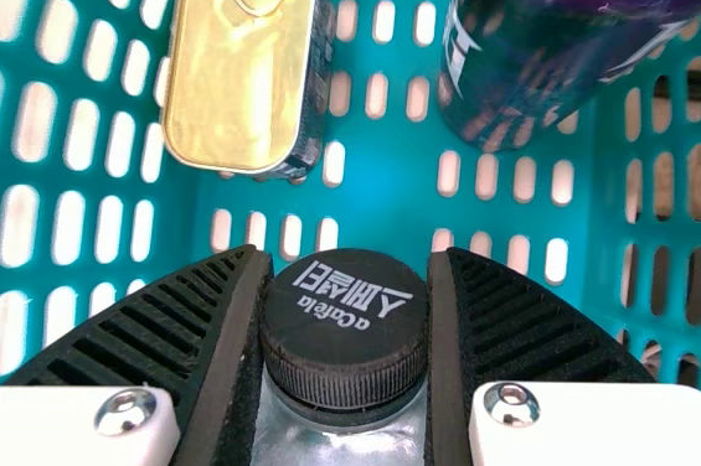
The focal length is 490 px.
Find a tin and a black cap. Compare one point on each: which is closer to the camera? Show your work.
Tin: pixel (245, 109), depth ≈ 19.0 cm
Black cap: pixel (344, 330), depth ≈ 10.3 cm
Compare the depths: 10.3 < 19.0
Answer: black cap
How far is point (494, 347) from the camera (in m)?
0.089
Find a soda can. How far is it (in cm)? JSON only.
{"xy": [560, 8], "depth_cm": 9.3}
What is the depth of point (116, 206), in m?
0.192
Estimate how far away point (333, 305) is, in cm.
10.9
